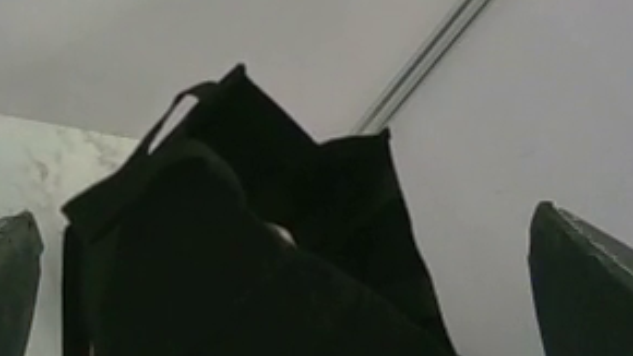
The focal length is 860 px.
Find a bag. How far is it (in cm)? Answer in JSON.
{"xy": [245, 271], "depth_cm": 63.9}
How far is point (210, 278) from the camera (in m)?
0.665
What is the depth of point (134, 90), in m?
1.068
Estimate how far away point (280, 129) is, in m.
0.756
